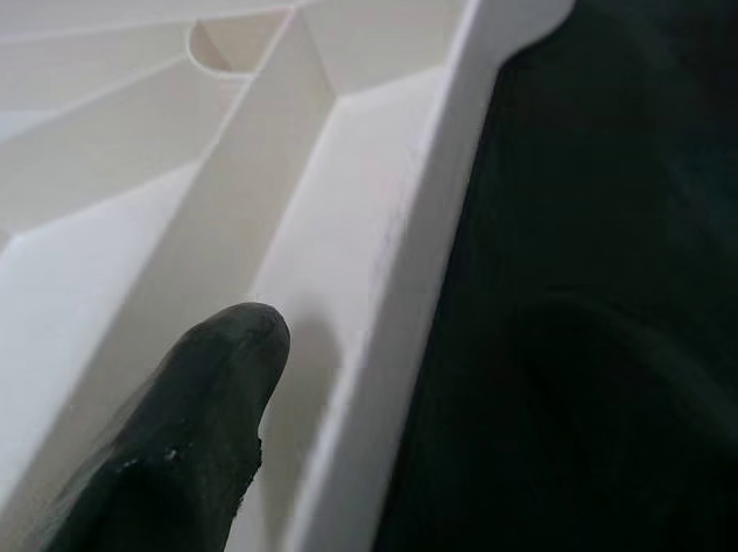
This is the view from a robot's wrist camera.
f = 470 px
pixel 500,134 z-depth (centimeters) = 12.7
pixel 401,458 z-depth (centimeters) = 10.1
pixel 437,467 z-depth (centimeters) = 9.7
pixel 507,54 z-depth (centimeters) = 13.5
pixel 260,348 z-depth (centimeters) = 7.7
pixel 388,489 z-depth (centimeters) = 9.4
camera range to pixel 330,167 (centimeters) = 14.3
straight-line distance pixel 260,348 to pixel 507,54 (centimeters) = 11.1
